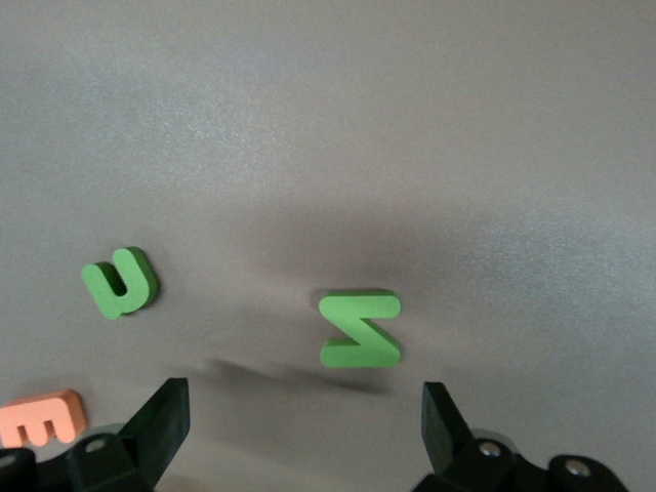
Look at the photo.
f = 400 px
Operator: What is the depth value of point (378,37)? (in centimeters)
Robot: Point (378,37) sits 15.1 cm from the camera.
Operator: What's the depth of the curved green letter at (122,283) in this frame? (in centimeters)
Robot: The depth of the curved green letter at (122,283) is 16.4 cm.
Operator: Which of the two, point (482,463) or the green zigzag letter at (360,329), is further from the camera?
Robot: Of point (482,463) and the green zigzag letter at (360,329), the more remote from the camera is the green zigzag letter at (360,329).
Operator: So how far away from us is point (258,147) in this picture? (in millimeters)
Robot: In camera coordinates, point (258,147) has a depth of 157 mm.
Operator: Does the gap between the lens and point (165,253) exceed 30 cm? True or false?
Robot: false
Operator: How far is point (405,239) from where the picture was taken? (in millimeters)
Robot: The z-distance from the camera to point (405,239) is 161 mm.
